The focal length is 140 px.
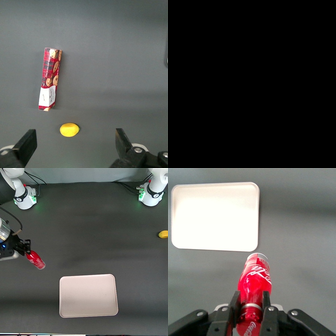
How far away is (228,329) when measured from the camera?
91 millimetres

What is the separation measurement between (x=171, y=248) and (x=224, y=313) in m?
0.603

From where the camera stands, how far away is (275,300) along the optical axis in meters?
0.533

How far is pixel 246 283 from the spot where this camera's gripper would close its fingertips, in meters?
0.026

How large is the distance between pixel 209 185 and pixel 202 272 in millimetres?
363

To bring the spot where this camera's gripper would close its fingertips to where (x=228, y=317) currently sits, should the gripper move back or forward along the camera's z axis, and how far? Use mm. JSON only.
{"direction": "back", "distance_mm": 55}

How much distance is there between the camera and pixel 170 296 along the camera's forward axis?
62.1 cm

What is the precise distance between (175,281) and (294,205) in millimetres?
596

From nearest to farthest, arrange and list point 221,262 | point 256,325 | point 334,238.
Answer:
point 256,325, point 334,238, point 221,262

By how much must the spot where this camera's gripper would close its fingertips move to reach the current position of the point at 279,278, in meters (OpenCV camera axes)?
(0.112, 0.049, 0.369)

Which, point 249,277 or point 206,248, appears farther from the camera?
point 206,248

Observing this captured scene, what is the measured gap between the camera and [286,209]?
1.655 ft

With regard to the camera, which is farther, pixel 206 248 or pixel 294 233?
pixel 206 248

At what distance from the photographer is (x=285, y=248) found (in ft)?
1.684

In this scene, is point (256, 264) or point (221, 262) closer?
point (256, 264)

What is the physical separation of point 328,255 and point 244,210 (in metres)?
0.363

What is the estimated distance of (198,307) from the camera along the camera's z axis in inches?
23.51

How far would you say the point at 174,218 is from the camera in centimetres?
59.3

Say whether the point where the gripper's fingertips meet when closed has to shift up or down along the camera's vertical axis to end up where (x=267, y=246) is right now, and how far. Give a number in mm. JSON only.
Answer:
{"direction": "up", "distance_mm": 75}

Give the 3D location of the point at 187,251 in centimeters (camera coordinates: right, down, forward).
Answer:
(-27.9, -0.1, 59.1)

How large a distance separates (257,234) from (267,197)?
14.5 centimetres

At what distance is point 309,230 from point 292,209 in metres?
0.105

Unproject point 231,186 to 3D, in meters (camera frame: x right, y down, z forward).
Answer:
(-0.081, -0.260, 0.538)

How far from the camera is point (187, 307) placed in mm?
608

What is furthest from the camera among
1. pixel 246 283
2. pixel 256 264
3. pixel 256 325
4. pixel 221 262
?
pixel 221 262

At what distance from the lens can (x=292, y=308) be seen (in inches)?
20.56

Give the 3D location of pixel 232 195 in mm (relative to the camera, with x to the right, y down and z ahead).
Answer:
(-77, -227, 539)
